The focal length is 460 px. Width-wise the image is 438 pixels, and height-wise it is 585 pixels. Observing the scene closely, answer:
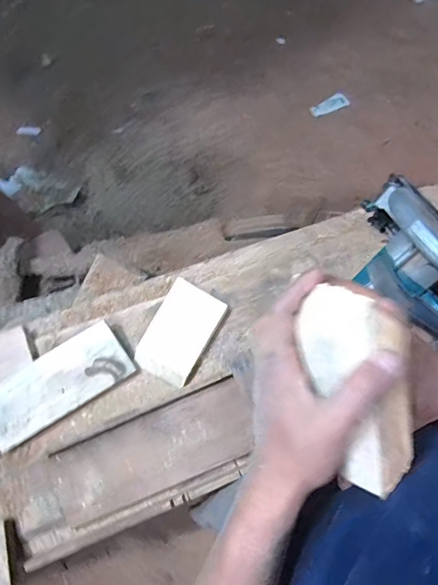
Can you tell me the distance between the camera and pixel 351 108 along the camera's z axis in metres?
1.902

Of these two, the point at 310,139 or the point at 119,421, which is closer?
the point at 119,421

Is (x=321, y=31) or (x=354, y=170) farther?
(x=321, y=31)

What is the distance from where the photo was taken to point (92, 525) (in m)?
0.732

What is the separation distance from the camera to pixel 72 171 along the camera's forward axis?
1844 mm

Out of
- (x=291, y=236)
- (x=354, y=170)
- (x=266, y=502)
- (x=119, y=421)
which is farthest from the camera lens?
(x=354, y=170)

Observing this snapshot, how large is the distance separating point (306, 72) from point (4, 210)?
4.721 feet

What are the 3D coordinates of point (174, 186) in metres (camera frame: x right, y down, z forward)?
(-0.181, -0.417, 1.938)

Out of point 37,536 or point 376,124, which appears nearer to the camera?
point 37,536

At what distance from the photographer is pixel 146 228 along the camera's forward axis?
1.905m

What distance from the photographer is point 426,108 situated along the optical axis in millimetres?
2023

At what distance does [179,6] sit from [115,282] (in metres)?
1.572

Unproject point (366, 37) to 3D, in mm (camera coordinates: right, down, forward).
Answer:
(636, -1077, 2089)

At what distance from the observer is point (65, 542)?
711 millimetres

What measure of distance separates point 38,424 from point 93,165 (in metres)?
1.301

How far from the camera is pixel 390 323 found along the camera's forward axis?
282mm

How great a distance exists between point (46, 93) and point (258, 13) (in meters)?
0.993

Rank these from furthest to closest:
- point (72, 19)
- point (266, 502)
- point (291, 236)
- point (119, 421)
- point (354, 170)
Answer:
1. point (72, 19)
2. point (354, 170)
3. point (291, 236)
4. point (119, 421)
5. point (266, 502)

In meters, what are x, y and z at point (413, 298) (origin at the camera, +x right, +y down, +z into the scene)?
(0.278, 0.011, 0.643)

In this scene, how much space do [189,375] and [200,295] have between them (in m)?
0.148

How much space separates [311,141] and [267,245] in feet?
3.885

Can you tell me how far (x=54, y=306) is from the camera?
1115 mm

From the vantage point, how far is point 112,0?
2.015 meters
